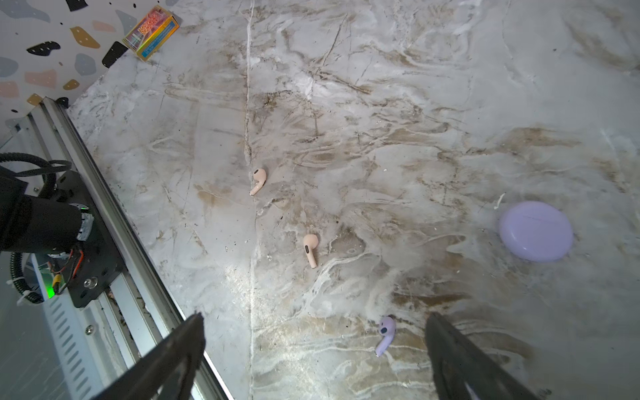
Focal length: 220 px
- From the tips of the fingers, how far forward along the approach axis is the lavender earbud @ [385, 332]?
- Approx. 6.2 cm.
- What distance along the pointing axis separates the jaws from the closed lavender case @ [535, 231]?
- 9.3 cm ahead.
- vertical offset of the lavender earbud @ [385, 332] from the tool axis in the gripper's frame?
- The up/down offset of the lavender earbud @ [385, 332] from the tool axis, in the end effector's frame, is 9.9 cm down.
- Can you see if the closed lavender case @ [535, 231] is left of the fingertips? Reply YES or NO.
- NO
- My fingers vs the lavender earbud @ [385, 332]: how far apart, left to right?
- Estimate: 6.3 cm to the right.
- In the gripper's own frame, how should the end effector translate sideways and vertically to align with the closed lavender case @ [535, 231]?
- Move 18.8 cm to the right and 2.1 cm down.
